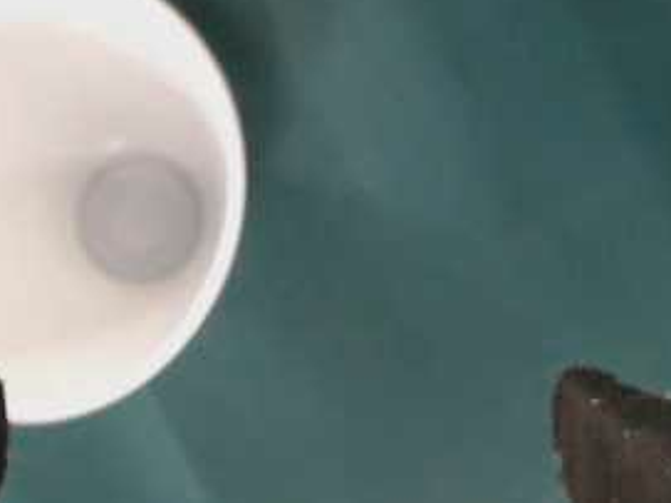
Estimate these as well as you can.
[request] What distance is the spot at pixel (380, 464) from the camera at, in millimetres? Leave out the unit.
[reply] 332
[request] Estimate depth: the spot at pixel (521, 6). [millimetres] Leave out the unit.
[reply] 338
[request] Now find how far the spot at pixel (13, 125) is from the paper cup at (35, 189). [millimetres] Leave out the unit.
[reply] 17
